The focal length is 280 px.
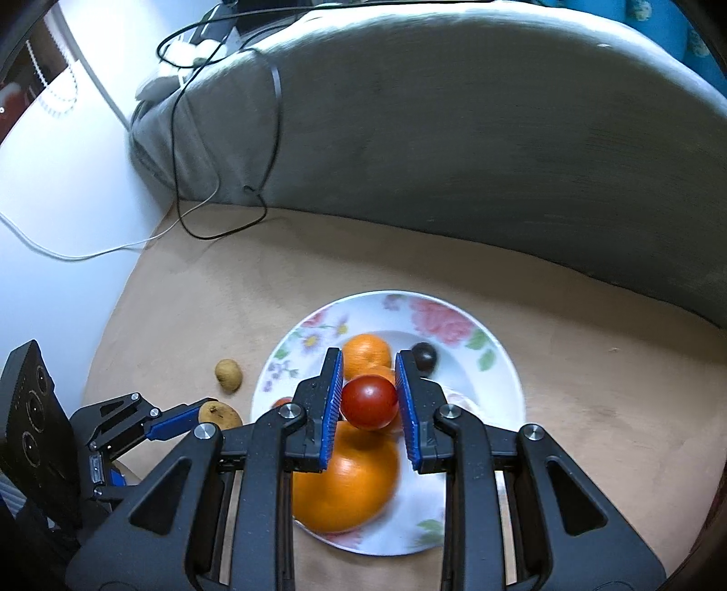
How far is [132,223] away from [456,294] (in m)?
0.51

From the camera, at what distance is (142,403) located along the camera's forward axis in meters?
0.14

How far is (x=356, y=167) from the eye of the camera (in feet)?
0.69

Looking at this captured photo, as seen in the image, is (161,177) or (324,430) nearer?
(324,430)

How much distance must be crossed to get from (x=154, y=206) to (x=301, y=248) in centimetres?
35.1

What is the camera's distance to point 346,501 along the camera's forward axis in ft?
0.35

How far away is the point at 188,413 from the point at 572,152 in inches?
10.97

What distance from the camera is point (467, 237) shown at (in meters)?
0.23

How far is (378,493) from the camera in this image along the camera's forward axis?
0.11 meters

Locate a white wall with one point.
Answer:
(68,191)

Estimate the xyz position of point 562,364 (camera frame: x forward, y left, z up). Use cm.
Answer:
(15.7, -13.9, -5.5)

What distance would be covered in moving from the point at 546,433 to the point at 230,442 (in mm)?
93

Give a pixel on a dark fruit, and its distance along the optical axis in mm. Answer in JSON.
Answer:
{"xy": [426, 355], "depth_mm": 167}

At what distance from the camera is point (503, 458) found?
63 mm

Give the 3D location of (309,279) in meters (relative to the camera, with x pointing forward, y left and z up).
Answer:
(0.255, 0.052, 0.007)

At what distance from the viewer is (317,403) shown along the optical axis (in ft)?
0.27

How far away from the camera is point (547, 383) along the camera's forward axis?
0.15 m

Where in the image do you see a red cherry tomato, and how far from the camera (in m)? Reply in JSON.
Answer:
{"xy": [369, 402], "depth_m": 0.103}

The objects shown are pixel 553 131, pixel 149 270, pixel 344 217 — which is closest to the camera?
pixel 553 131

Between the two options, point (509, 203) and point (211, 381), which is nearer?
point (509, 203)
